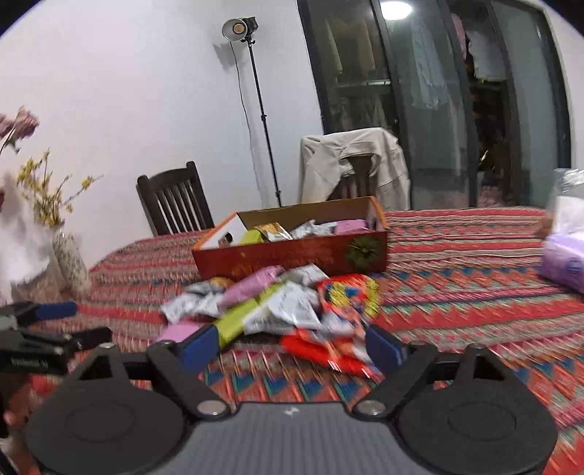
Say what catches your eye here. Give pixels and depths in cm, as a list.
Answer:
- red packet (321, 353): 25.7 cm

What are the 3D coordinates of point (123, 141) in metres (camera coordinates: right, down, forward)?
(-0.649, -0.465, 0.806)

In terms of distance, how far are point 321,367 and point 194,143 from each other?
134.2cm

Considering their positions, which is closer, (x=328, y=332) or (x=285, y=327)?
(x=328, y=332)

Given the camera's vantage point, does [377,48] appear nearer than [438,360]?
No

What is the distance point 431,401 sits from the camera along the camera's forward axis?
0.05 m

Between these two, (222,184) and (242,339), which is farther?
(222,184)

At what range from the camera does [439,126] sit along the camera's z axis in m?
1.66

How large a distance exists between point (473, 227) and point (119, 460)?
2.117ft

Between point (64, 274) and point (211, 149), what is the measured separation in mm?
1115

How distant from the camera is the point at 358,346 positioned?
0.828 feet

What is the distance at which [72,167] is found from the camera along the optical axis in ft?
1.98

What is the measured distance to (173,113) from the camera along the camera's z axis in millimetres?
1069

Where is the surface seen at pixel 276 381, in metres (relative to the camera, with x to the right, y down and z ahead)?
(-0.017, 0.118, 0.254)

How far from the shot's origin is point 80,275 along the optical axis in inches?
21.23

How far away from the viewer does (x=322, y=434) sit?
48 mm

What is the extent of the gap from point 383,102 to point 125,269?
6.498 feet

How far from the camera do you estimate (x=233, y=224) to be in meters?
0.61
